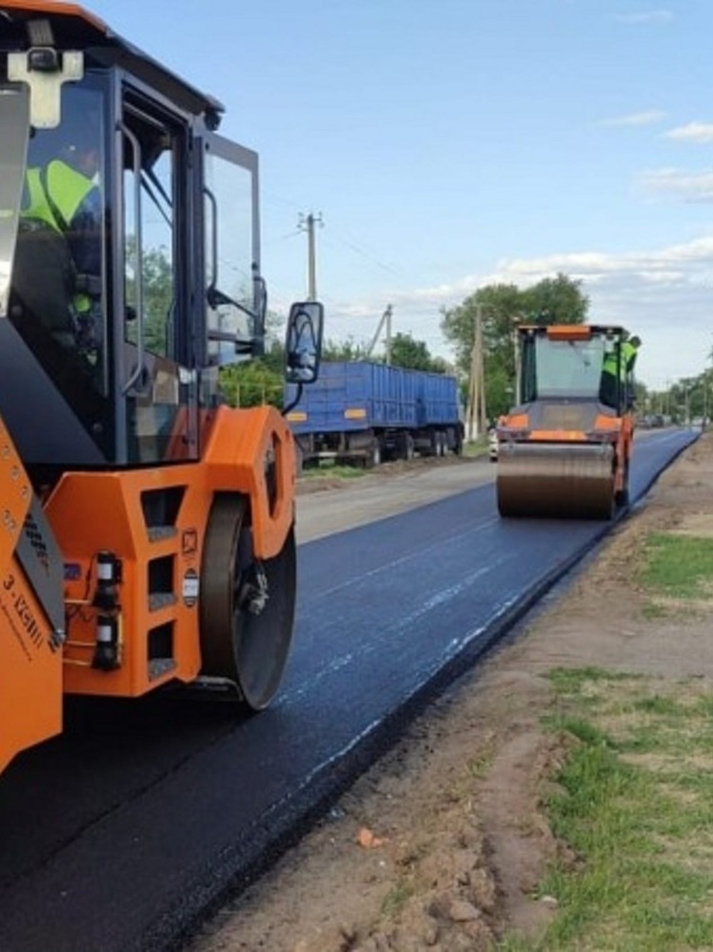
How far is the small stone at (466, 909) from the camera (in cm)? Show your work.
Endpoints: (448, 912), (480, 912)
True size ≈ 9.6 cm
Apparent size = 480 - 448 = 32 px
Focal length ≈ 1310 px
Distance = focal length * true size / apparent size = 1310 * 9.6 / 32 = 393.0 cm
